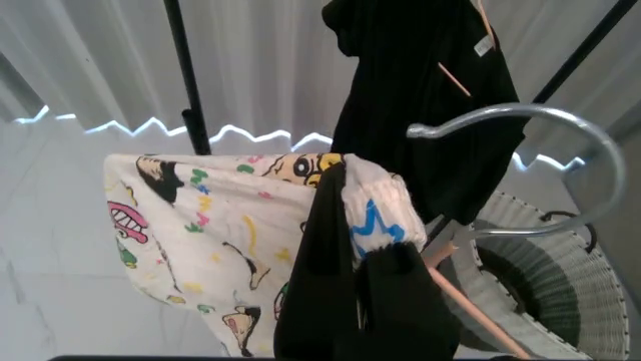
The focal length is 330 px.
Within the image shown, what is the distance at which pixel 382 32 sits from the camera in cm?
62.4

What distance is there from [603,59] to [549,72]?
17.7 cm

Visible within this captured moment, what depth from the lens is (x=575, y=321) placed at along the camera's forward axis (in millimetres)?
942

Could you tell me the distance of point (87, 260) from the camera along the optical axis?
3.824 ft

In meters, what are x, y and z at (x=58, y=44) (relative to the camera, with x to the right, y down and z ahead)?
(-0.928, -0.488, 1.117)

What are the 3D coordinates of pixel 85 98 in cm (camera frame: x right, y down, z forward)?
(-98.5, -35.2, 132.6)

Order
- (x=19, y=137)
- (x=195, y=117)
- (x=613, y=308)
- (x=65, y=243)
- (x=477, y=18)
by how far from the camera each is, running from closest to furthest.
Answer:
(x=477, y=18) < (x=195, y=117) < (x=613, y=308) < (x=65, y=243) < (x=19, y=137)

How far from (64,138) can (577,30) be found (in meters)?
2.06

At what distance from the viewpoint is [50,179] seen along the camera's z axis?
1.30 metres

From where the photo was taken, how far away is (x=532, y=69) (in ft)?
4.05

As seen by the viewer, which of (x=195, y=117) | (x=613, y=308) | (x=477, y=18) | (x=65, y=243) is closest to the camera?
(x=477, y=18)

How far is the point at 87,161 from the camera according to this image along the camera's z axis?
1.36 m

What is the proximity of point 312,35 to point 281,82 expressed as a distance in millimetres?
244

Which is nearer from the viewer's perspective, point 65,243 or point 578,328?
point 578,328

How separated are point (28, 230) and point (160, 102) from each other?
0.69m

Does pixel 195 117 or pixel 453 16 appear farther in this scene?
pixel 195 117

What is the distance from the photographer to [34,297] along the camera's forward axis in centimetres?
108.2

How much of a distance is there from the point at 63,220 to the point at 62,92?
20.24 inches

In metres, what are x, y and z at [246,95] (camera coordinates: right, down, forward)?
(-0.310, -0.364, 1.349)

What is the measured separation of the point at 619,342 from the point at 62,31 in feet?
6.14

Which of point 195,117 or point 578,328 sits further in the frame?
point 578,328

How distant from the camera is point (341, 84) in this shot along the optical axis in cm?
130.4

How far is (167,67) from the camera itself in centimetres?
123.1
